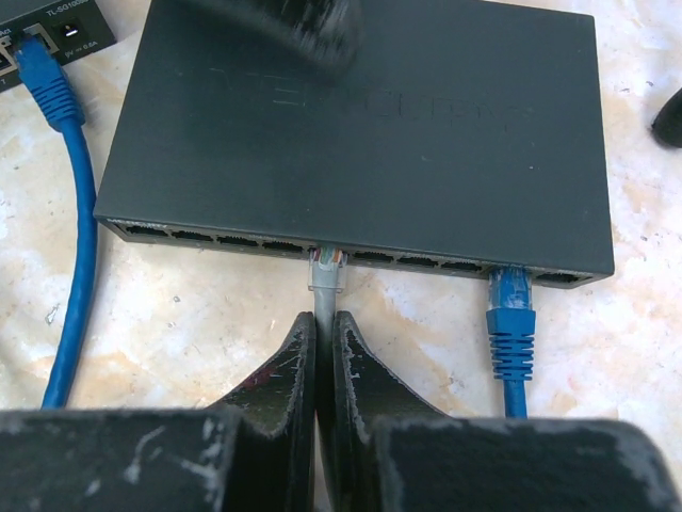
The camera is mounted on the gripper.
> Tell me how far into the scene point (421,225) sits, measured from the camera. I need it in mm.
140 millimetres
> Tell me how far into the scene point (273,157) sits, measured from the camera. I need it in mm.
142 millimetres
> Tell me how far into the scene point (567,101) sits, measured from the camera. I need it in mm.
157 millimetres
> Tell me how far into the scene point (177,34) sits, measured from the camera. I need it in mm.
152 millimetres
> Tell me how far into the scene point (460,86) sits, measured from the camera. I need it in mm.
154 millimetres
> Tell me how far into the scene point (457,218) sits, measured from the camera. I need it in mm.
141 millimetres
